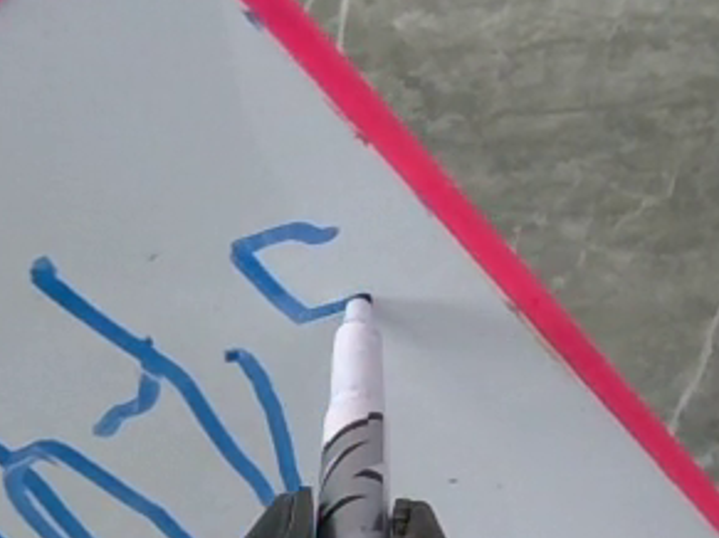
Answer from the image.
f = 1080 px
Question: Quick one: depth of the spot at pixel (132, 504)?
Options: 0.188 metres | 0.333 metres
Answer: 0.188 metres

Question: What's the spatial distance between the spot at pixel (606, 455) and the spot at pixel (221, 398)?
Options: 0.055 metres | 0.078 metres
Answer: 0.078 metres

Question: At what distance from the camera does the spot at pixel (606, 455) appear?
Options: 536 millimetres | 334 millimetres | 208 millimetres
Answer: 208 millimetres

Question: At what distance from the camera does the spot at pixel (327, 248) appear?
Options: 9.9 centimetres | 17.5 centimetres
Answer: 17.5 centimetres

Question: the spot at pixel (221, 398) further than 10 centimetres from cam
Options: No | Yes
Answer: Yes

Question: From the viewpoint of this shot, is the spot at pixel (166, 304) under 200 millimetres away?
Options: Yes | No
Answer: Yes

